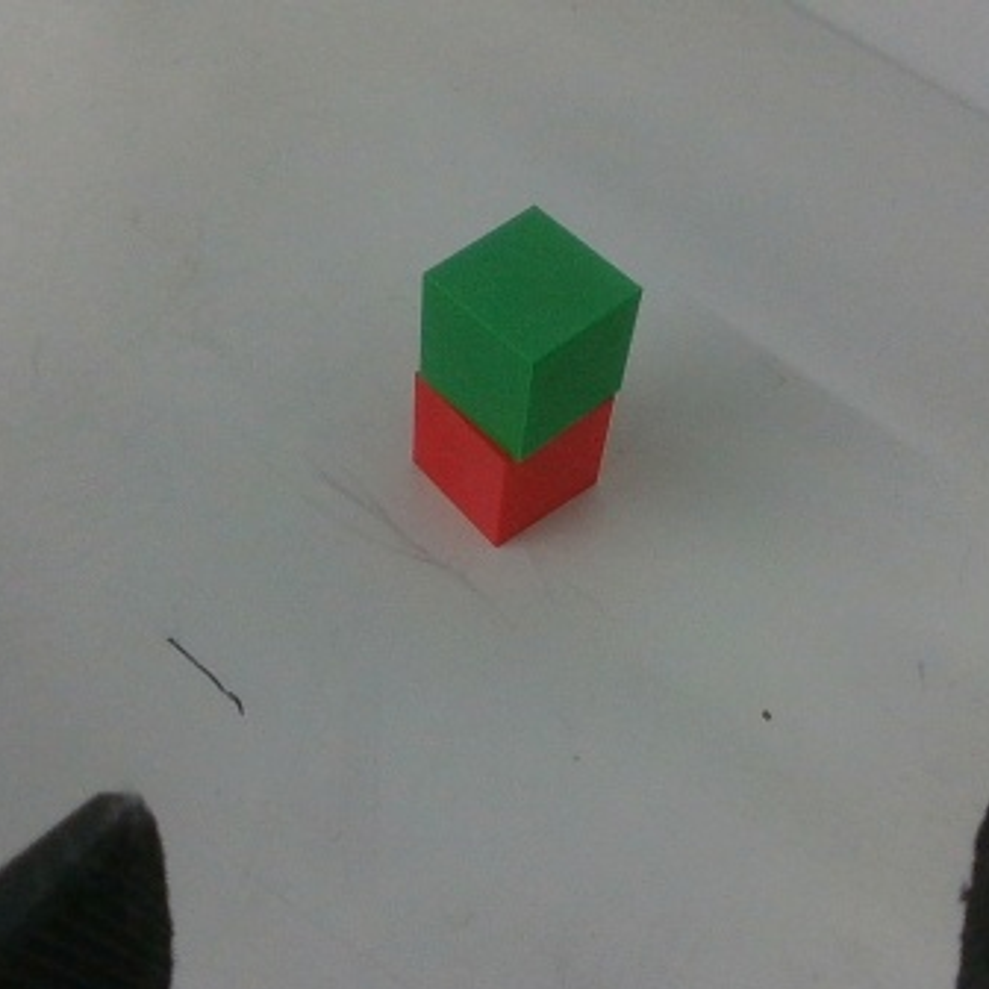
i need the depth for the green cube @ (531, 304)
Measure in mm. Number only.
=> 409
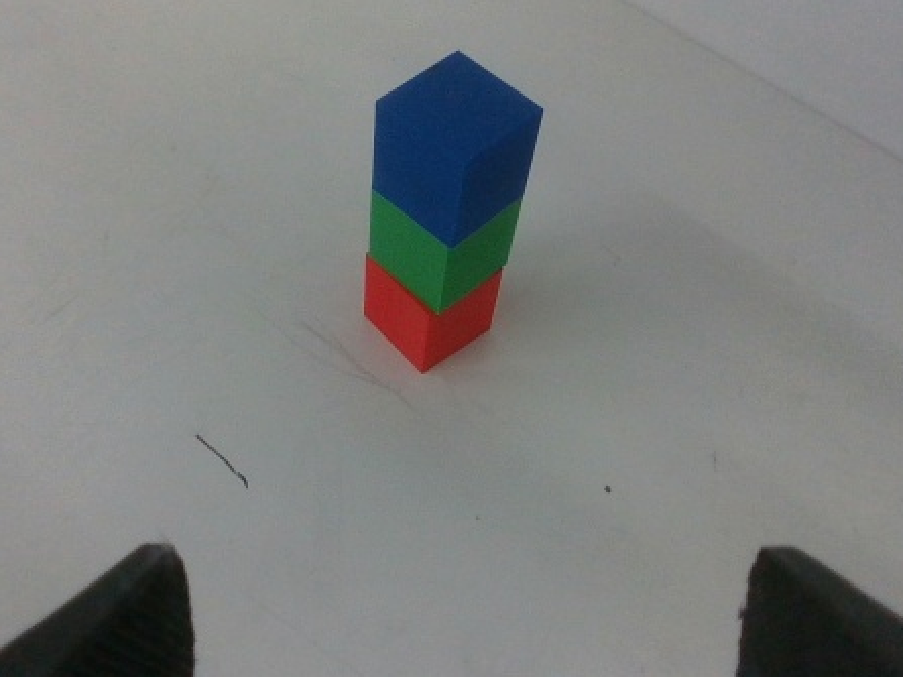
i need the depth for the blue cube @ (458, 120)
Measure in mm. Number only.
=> 369
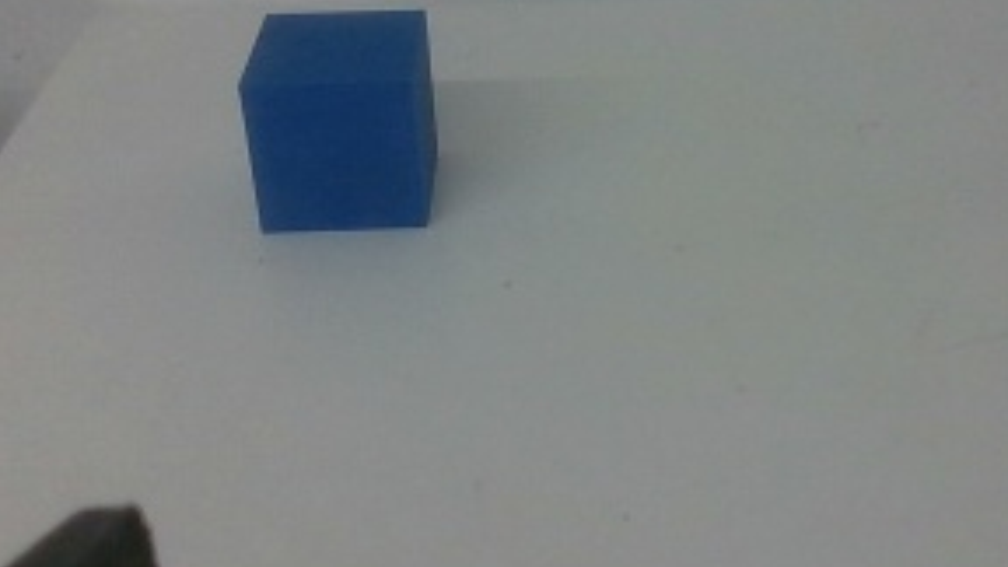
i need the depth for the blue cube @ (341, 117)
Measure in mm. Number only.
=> 470
